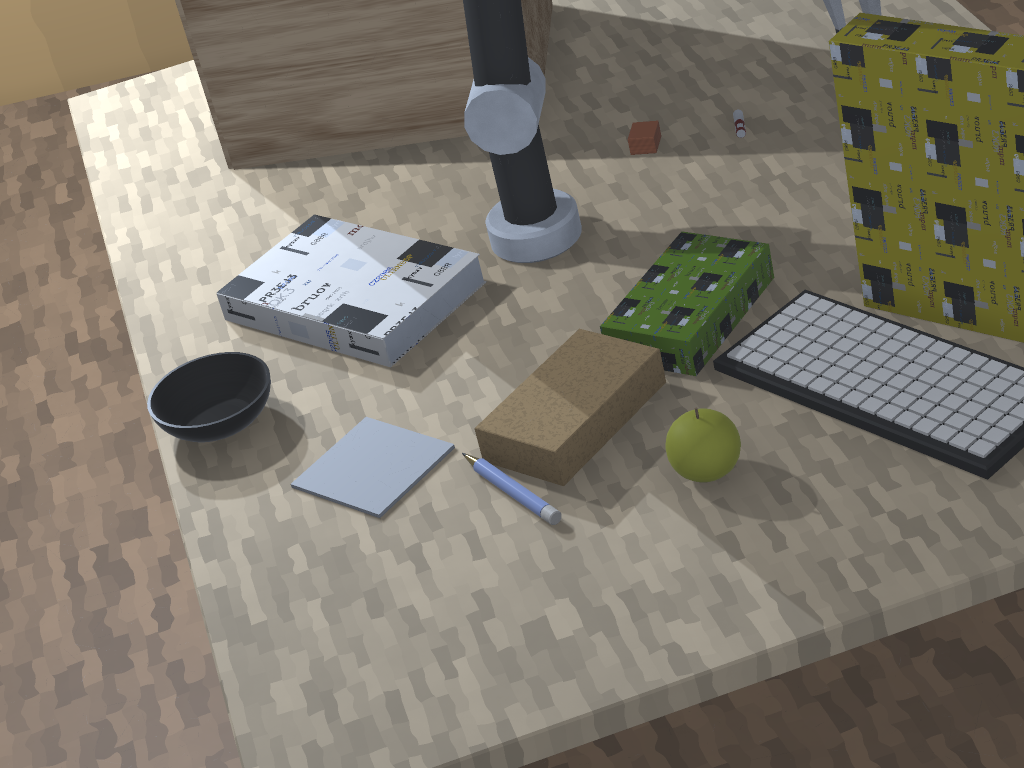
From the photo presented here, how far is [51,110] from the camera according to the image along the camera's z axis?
443.2 cm

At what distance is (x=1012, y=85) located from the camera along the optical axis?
1802mm

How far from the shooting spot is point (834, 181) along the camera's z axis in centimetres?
223.8

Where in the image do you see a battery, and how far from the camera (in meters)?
[739,123], 2.350 meters

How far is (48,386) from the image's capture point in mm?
3594

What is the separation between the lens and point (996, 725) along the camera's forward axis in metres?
2.576

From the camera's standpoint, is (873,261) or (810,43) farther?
(810,43)

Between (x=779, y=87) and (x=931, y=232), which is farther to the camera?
(x=779, y=87)

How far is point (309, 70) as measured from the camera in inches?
95.95

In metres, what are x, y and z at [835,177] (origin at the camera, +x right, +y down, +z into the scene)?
(0.327, -0.209, 2.243)

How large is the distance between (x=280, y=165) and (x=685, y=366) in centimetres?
68.6

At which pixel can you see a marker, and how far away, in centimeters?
(514, 489), 191.2 centimeters

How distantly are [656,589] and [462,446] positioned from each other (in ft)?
0.943

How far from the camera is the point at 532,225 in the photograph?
7.279 feet

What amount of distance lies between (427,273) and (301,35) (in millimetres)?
380

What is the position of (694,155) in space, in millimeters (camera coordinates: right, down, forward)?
(192, -240, 2336)

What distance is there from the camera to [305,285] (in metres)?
2.216

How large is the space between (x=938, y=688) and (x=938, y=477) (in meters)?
0.875
